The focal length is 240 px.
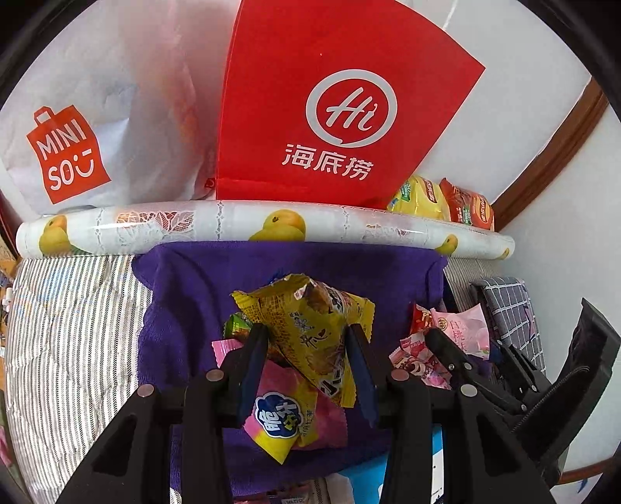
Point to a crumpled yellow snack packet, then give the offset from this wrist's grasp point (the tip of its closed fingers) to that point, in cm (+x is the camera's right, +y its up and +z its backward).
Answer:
(311,322), offset (0.3, 1.1, 2.5)

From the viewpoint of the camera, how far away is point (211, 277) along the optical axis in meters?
0.21

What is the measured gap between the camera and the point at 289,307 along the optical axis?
0.11 meters

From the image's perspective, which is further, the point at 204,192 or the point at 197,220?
the point at 204,192

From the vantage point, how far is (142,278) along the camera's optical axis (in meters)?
0.19

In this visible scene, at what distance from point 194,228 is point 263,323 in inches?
4.83

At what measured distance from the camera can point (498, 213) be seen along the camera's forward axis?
0.49 metres

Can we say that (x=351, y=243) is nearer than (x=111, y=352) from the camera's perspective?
No

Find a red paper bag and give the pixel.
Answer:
[330, 116]

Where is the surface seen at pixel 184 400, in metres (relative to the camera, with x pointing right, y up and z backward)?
(-0.039, -0.042, -0.061)

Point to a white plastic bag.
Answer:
(97, 116)

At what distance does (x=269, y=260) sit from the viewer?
0.740 ft

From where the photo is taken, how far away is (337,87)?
151mm

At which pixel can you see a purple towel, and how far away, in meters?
(186, 302), 0.184 meters

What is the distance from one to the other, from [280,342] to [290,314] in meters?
0.02

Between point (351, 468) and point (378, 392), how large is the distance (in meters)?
0.12

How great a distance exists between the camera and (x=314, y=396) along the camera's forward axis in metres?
0.14

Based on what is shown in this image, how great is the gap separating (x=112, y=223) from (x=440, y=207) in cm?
46.1

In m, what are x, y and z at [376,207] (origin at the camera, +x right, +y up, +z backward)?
(0.093, 0.081, -0.298)

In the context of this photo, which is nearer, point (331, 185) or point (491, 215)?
point (331, 185)

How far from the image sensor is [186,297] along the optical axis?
0.19 meters
